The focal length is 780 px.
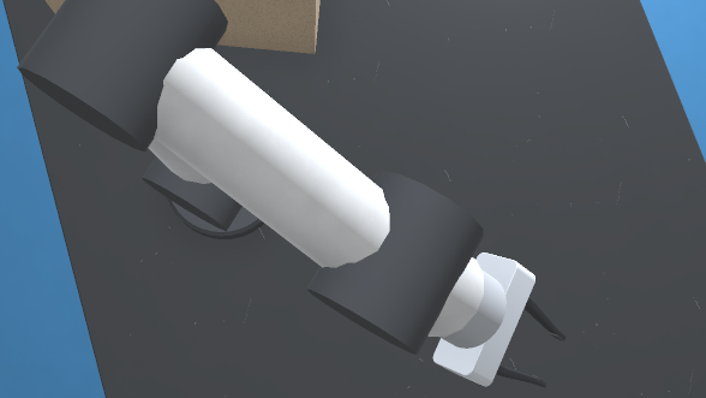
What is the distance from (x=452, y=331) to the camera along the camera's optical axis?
646mm

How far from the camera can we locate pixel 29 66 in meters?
0.512

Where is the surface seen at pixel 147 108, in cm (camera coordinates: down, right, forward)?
(-6.1, -13.9, 52.8)

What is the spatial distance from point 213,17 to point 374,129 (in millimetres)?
416

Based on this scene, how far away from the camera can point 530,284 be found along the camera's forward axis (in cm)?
70.5

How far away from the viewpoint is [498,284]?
684mm

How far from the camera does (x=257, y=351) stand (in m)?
0.885

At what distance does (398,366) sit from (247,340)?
0.569 feet

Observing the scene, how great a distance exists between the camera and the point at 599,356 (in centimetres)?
90.3

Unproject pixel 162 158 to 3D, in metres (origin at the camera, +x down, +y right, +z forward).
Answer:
(-0.036, -0.167, 0.687)

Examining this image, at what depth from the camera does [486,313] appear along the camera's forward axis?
0.656m

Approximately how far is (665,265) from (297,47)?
20.06 inches

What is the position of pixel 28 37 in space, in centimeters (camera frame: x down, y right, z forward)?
(-19.4, -39.2, 94.3)

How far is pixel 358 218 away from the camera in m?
0.578

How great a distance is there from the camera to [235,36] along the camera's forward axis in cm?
92.4
